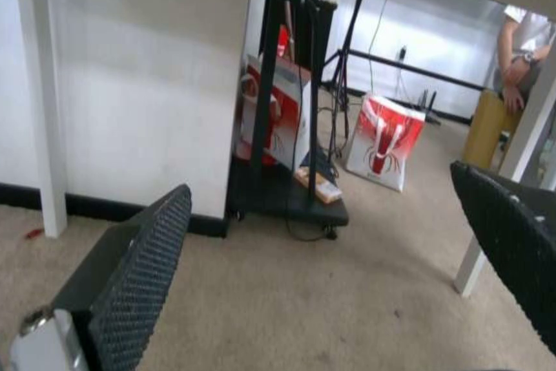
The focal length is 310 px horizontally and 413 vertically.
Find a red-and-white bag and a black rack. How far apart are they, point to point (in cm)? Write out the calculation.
Red-and-white bag: at (388, 128), depth ≈ 142.3 cm
Black rack: at (267, 190), depth ≈ 105.2 cm
Gap in the image plane ≈ 55.0 cm
Depth gap = 142.3 − 105.2 = 37.1 cm
Straight-line distance = √(gap in the image plane² + depth gap²) = √(55.0² + 37.1²) = 66.3 cm
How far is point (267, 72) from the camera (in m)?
0.92
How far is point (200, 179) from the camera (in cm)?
87.2
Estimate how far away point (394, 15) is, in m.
2.74
